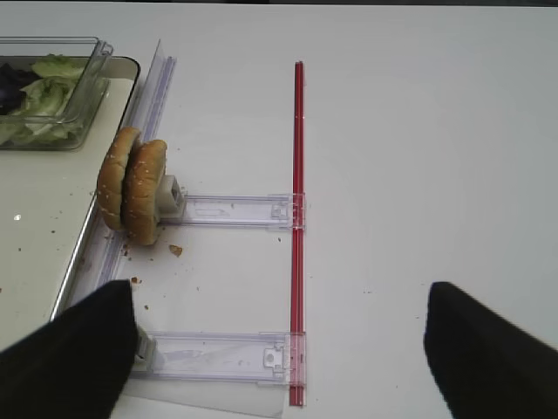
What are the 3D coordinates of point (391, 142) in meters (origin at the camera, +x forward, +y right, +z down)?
(0.462, 0.119, -0.058)

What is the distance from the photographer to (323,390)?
314 millimetres

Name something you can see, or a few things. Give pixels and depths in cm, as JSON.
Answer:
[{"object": "narrow side rack", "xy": [232, 209], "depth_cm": 40.9}]

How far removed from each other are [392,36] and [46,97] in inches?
17.05

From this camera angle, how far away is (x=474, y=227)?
398mm

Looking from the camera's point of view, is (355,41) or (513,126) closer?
(513,126)

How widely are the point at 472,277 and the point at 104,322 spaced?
1.116 feet

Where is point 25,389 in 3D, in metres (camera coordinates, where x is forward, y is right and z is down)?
(0.072, -0.043, 0.032)

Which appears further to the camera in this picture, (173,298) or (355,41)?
(355,41)

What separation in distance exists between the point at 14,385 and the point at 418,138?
0.450 meters

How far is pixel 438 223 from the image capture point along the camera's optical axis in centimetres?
40.1

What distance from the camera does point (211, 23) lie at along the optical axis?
597 mm

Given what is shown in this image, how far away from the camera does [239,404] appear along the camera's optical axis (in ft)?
1.011

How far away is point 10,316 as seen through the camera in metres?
0.345

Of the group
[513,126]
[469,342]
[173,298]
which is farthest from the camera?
[513,126]

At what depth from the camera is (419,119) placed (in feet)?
1.590

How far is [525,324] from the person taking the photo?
34.4 cm

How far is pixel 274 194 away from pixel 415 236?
139 millimetres
